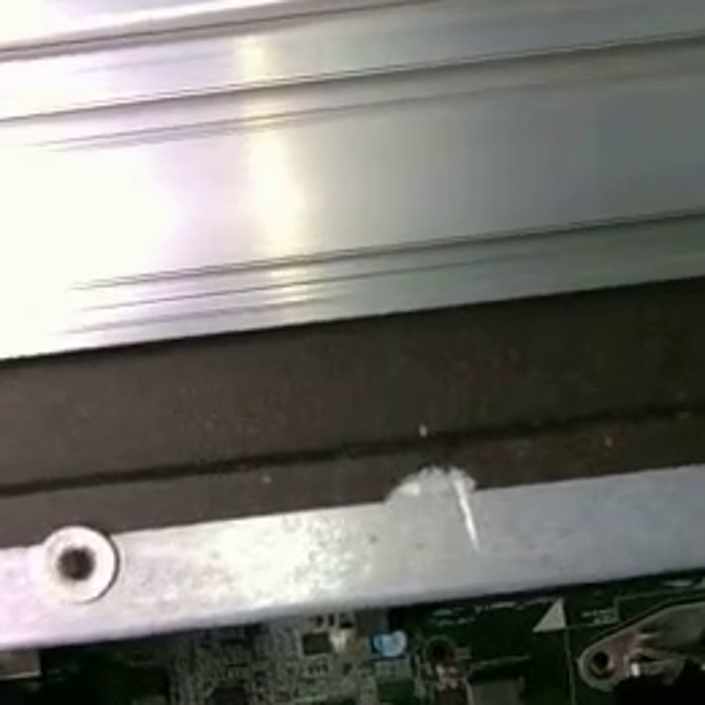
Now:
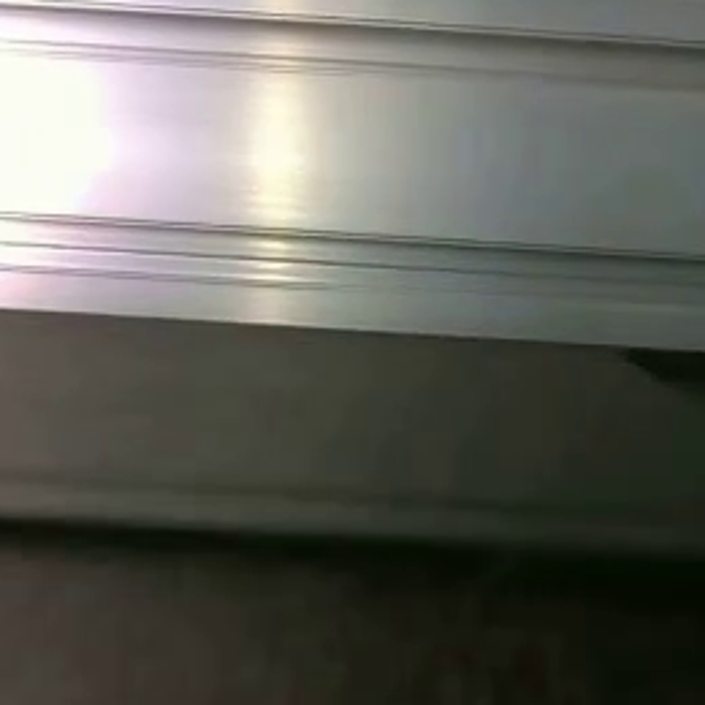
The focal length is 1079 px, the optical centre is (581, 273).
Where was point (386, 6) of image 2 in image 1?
[547, 36]
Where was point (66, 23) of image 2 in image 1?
[283, 96]
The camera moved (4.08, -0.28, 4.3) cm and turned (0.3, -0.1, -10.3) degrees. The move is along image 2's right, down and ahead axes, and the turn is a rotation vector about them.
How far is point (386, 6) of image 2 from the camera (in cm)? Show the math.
In image 1: (547, 36)
Lens distortion: small
With the camera's turn undone = (547, 36) rotated by (-0.3, 0.1, 10.3) degrees = (591, 40)
Disparity in x = 591 - 386 = 205 px
Pixels from centre = 591 - 581 = 10 px
Depth = (focal length · move right - pixels from centre · move ahead) / disparity = (1079 · 4.08 - 10 · 4.3) / 205 = (4402.32 - 43) / 205 = 4359.32 / 205 = 21.3 cm
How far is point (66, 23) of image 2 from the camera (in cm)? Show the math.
In image 1: (283, 96)
Lens distortion: small
With the camera's turn undone = (283, 96) rotated by (-0.3, 0.1, 10.3) degrees = (321, 52)
Disparity in x = 321 - 66 = 255 px
Pixels from centre = 321 - 581 = -260 px
Depth = (focal length · move right - pixels from centre · move ahead) / disparity = (1079 · 4.08 - (-260) · 4.3) / 255 = (4402.32 - (-1118)) / 255 = 5520.32 / 255 = 21.6 cm
